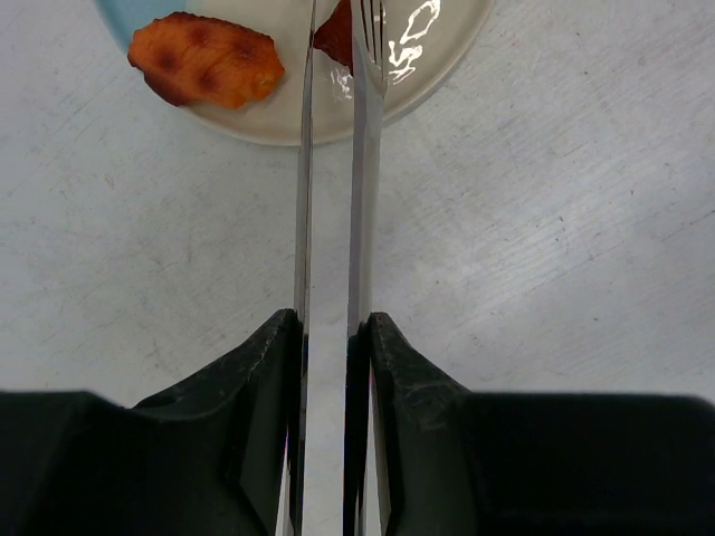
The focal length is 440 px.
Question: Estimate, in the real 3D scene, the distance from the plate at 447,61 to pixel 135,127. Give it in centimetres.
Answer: 17.2 cm

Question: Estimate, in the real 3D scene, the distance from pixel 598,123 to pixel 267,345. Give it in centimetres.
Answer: 19.6 cm

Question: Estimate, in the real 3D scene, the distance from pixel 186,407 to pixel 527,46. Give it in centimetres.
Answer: 21.8 cm

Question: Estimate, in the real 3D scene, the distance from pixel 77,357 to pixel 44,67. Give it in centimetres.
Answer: 18.0 cm

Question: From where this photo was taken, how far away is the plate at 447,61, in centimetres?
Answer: 20.4 cm

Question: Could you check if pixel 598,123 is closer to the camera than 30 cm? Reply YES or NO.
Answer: YES

